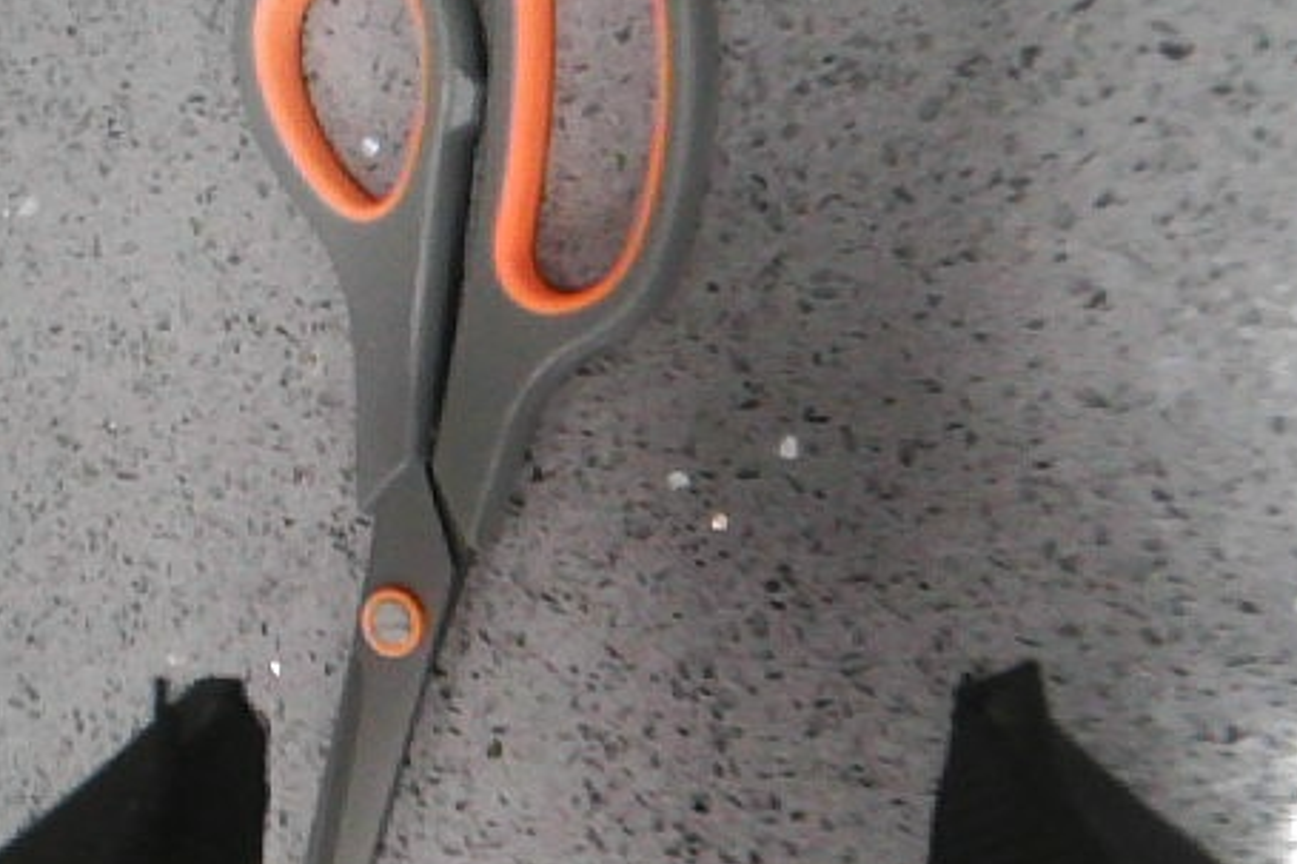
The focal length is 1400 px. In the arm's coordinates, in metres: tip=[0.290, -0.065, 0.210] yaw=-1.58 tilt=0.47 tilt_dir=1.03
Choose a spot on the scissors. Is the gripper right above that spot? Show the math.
Scissors: at (468, 332)
Going straight down, the gripper lands at: (852, 547)
Error right in the picture ≈ -0.058 m
Error up in the picture ≈ 0.028 m
Picture right, in the arm's axes = (cos(yaw), sin(yaw)) = (cos(-1.58), sin(-1.58)) = (-0.009, -1.000)
Picture up, in the arm's axes = (-sin(yaw), cos(yaw)) = (1.000, -0.009)
Move = error right × picture right + error up × picture up = -0.058 × (-0.009, -1.000) + 0.028 × (1.000, -0.009) = (0.029, 0.058) m
Target = tip + move = (0.290, -0.065) + (0.029, 0.058) = (0.319, -0.007) m
Distance to move = √(0.029² + 0.058²) = 0.065 m
Lined up (within 0.02 m)? 0.065 ≥ 0.02, so no
